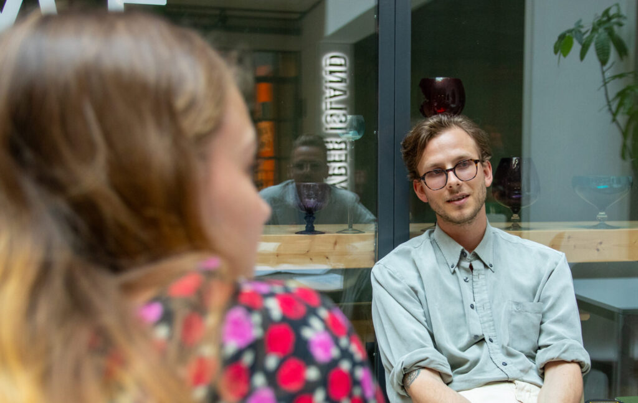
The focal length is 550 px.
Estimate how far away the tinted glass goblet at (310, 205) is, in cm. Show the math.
Opposite edges: (312, 182), (312, 234)
Physical size ≈ 19.8 cm
Size in the image = 234 − 182 = 52 px
Distance from the camera = focal length × physical size / size in the image = 550 × 19.8 / 52 = 209.4 cm
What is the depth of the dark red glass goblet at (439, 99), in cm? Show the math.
Opposite edges: (423, 97), (465, 97)
Physical size ≈ 15.7 cm
Size in the image = 465 − 423 = 42 px
Distance from the camera = focal length × physical size / size in the image = 550 × 15.7 / 42 = 205.6 cm
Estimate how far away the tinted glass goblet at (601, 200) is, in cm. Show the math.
Opposite edges: (571, 183), (632, 183)
Physical size ≈ 25.4 cm
Size in the image = 632 − 571 = 61 px
Distance from the camera = focal length × physical size / size in the image = 550 × 25.4 / 61 = 229.0 cm
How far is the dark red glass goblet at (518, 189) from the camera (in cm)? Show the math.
Opposite edges: (525, 158), (509, 230)
Physical size ≈ 29.6 cm
Size in the image = √((525 − 509)² + (230 − 158)²) = 74 px
Distance from the camera = focal length × physical size / size in the image = 550 × 29.6 / 74 = 220.0 cm
